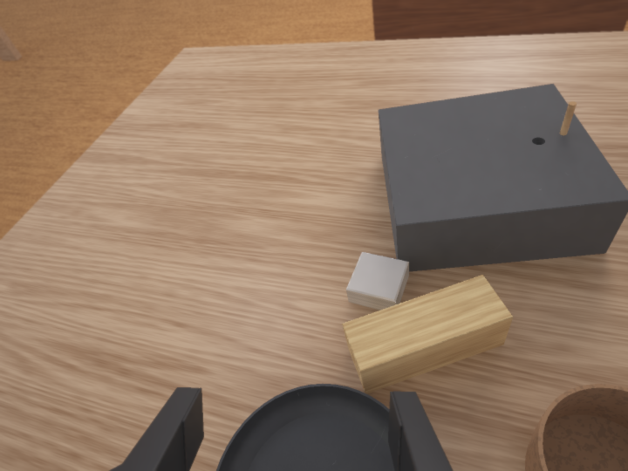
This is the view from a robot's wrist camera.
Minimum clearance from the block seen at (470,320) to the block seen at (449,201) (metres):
0.03
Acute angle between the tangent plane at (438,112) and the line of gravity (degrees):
90
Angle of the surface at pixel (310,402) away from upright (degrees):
40
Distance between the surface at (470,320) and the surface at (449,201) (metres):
0.07
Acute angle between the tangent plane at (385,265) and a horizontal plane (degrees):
0
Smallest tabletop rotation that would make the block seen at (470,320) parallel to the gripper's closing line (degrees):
17
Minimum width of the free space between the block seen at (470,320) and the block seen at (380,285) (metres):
0.01
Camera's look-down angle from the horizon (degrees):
48
